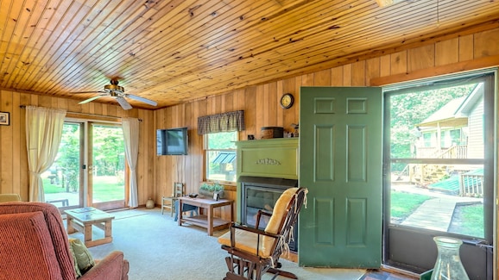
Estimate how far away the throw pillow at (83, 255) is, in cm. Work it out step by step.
Edge pixels: (70, 237), (80, 276)
Physical size ≈ 26.5 cm
Size in the image = √((80 - 70)² + (276 - 237)²) = 40 px
Focal length ≈ 250 px
Depth = focal length × physical size / size in the image = 250 × 26.5 / 40 = 165.6 cm
